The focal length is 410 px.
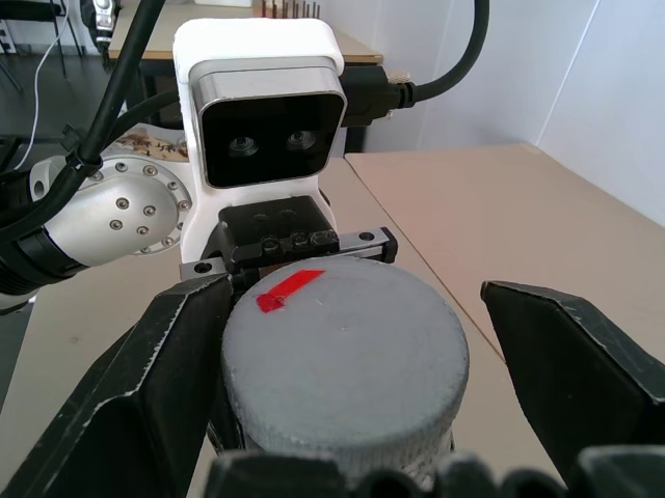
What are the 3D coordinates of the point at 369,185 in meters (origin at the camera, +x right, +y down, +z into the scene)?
(0.068, -0.098, 0.644)

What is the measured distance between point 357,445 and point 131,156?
18.2 cm

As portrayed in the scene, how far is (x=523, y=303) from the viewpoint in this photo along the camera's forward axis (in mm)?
83

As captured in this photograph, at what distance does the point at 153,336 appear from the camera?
6.5 centimetres

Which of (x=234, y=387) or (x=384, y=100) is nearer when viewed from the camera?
(x=234, y=387)

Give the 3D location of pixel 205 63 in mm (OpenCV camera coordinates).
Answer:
(-32, -49, 109)

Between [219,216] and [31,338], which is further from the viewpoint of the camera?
[31,338]

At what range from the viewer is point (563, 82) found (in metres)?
0.765

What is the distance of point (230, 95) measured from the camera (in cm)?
10.6

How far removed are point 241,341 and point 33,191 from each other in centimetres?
17.7

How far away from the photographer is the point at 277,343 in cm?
8.2

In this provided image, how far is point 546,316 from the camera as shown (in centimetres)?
7.6

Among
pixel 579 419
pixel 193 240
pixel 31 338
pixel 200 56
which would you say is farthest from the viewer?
pixel 31 338

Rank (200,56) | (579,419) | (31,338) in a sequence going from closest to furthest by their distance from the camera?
(579,419) < (200,56) < (31,338)

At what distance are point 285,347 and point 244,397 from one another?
0.042 ft

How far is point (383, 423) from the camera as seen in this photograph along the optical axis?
0.068m

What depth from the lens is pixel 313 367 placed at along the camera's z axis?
0.077 metres

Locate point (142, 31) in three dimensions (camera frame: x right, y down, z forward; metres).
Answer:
(-0.051, -0.060, 0.113)

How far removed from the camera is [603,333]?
2.64 inches

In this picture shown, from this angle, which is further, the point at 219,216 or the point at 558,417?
the point at 219,216

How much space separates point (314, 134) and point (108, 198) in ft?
0.406

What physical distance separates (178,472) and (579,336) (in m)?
0.069

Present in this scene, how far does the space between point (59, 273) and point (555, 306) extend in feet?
0.775
